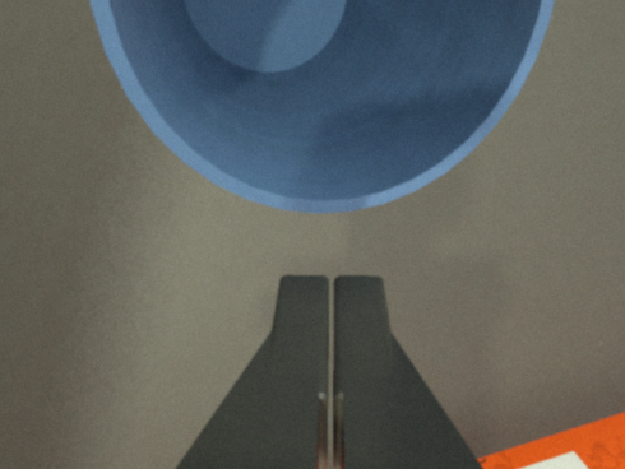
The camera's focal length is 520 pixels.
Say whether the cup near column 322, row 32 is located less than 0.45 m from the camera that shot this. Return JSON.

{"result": true}

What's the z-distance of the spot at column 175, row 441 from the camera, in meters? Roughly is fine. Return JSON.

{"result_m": 0.26}

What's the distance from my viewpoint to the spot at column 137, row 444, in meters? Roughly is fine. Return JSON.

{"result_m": 0.26}

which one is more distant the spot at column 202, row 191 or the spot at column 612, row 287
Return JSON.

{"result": "spot at column 612, row 287"}

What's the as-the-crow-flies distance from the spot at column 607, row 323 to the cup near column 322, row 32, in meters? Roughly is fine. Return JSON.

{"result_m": 0.24}

